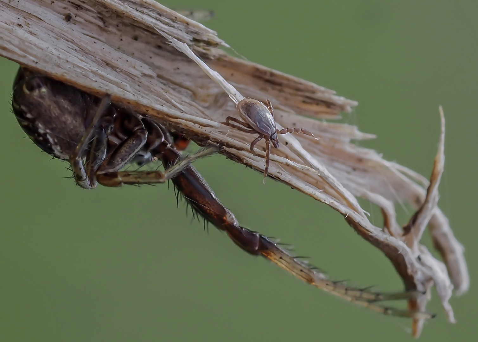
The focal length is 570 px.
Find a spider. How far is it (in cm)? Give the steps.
Position in the image: (147, 142)
Edge pixels: (15, 85), (430, 317)
Apparent size = sqrt((430 - 15)^2 + (317 - 85)^2) = 475 px
True size ≈ 1.4 cm
Depth = focal length * true size / apparent size = 570 * 1.4 / 475 = 1.7 cm
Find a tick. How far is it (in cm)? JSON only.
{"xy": [260, 125], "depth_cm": 1.6}
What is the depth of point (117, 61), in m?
0.02
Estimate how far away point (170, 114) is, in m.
0.02
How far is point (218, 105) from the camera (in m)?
0.02
